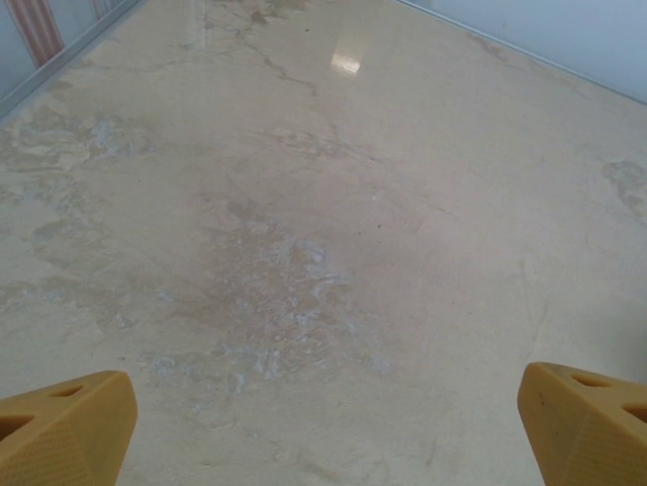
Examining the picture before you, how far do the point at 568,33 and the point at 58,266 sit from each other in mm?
585

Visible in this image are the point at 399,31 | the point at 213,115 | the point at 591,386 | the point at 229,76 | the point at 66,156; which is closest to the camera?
the point at 591,386

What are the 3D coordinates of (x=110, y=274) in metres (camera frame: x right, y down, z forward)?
(-0.117, 0.018, 0.219)

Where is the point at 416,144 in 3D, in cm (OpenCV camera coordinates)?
(8.0, -8.2, 33.1)

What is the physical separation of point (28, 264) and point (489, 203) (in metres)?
0.314

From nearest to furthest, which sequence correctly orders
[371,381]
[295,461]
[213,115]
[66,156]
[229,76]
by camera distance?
[295,461]
[371,381]
[66,156]
[213,115]
[229,76]

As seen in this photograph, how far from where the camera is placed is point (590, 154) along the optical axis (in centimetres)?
38.2

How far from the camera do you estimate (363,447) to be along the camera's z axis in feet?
0.673

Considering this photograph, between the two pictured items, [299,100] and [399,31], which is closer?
[299,100]

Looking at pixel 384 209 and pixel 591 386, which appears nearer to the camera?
pixel 591 386

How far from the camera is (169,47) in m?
0.322

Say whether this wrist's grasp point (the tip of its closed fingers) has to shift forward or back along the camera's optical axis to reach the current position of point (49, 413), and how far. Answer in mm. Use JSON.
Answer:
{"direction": "back", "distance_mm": 22}

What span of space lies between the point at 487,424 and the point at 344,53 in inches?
12.84

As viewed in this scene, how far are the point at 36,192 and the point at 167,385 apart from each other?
0.141m

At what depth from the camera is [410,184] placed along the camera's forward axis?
307 millimetres

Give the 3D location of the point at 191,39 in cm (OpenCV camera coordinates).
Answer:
(-10.9, -17.1, 33.3)

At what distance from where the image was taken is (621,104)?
44.3cm

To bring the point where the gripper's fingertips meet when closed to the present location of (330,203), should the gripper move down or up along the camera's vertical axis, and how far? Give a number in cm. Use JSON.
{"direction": "up", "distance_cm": 6.3}

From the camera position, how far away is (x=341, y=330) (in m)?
0.234

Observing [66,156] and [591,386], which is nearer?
[591,386]

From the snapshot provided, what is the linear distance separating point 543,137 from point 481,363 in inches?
9.82

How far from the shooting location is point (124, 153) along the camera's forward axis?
26.1cm

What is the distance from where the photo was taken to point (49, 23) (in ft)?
1.024

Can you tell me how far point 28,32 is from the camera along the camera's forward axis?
302 millimetres

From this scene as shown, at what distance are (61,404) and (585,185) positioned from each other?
412mm

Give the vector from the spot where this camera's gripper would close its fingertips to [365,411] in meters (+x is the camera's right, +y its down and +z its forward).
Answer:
(0.023, 0.057, 0.121)

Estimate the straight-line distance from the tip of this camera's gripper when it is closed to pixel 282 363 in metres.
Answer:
0.130
